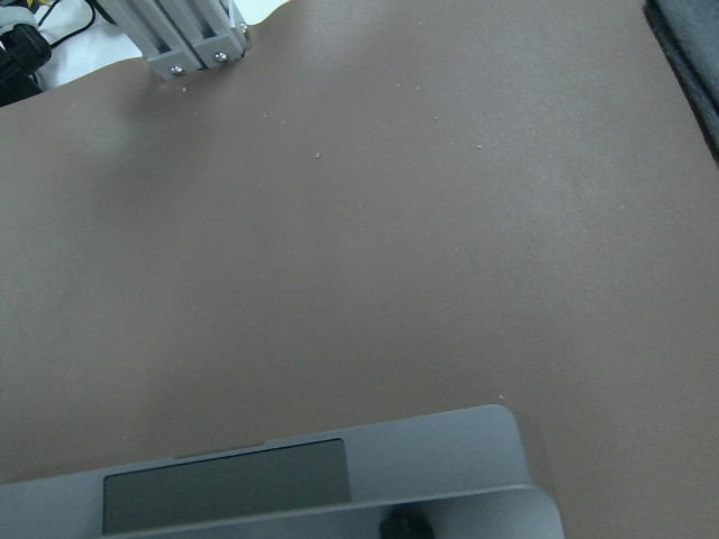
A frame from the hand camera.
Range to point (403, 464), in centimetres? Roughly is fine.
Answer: It's 25 centimetres away.
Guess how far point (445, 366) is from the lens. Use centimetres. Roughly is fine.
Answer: I'd say 27 centimetres.
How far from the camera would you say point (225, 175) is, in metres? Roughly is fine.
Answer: 0.34 metres or so.
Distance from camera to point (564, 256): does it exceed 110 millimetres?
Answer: yes
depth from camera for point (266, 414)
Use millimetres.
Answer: Roughly 283 millimetres.
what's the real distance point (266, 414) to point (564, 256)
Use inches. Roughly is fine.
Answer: 7 inches
